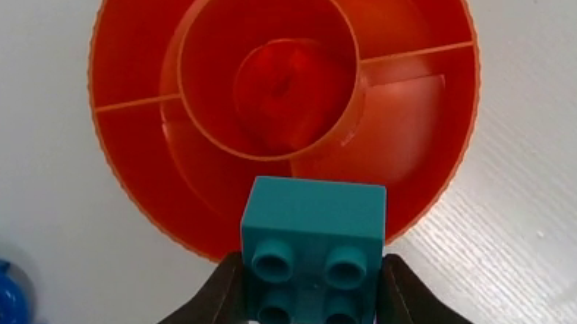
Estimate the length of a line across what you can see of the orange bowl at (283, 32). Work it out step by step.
Physical span ~ 14.7 cm
Opposite edges: (90, 85), (477, 42)
Span in the image = sqrt((477 - 90)**2 + (85 - 42)**2) = 389 px
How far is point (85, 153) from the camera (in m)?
0.319
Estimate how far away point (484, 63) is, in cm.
30.1
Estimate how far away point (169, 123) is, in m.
0.273
